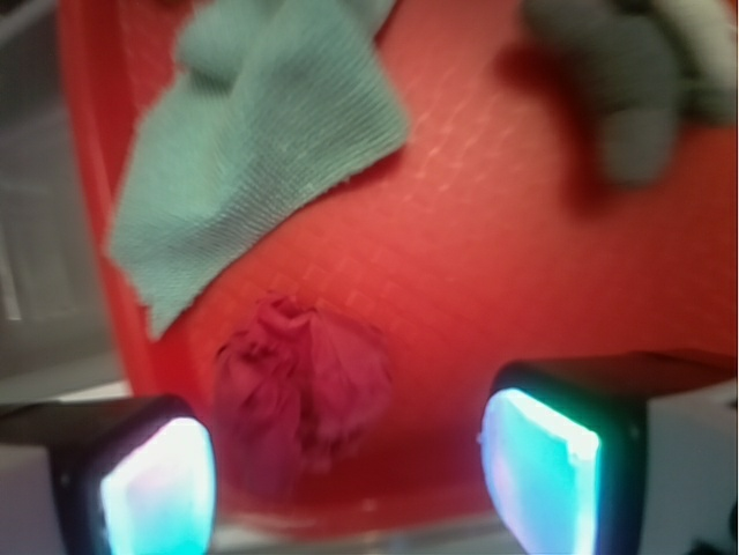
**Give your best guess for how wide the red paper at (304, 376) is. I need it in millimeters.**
43 millimeters

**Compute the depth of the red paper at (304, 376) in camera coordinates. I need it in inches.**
3.7 inches

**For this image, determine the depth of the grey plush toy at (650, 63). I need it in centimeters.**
8.4 centimeters

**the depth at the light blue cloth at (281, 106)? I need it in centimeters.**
9.7 centimeters

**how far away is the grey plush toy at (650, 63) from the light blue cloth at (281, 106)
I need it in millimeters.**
93 millimeters

